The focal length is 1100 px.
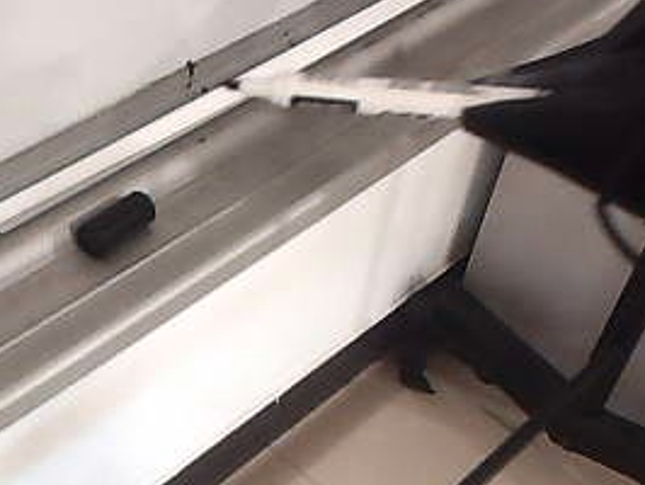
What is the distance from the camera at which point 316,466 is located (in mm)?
1658

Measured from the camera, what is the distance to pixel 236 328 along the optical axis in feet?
4.11

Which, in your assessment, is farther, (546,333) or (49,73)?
(546,333)

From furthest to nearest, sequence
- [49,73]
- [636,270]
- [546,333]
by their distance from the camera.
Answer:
[546,333] → [636,270] → [49,73]

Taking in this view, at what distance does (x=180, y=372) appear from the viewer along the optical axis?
1200mm

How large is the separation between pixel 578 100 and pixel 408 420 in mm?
1338

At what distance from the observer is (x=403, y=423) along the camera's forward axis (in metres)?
1.75

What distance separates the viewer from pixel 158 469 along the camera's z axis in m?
1.31

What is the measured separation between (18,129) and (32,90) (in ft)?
0.05

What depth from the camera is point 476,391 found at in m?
1.82

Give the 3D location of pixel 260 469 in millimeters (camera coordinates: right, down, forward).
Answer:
(-90, 341, 1638)

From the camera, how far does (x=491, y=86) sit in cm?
47.8

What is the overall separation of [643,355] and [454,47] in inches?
43.57

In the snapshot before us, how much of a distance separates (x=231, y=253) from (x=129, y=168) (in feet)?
0.20

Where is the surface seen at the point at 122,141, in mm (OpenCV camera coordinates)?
(-82, -42, 452)

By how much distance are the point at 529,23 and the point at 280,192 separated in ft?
0.64

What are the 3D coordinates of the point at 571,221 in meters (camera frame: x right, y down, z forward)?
(0.334, -0.024, 1.573)

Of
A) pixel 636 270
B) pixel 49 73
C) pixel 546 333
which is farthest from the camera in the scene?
pixel 546 333

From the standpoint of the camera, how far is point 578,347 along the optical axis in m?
1.66

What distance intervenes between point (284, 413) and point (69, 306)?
1.26 meters

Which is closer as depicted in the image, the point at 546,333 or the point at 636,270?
the point at 636,270

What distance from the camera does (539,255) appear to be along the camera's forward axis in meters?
1.64
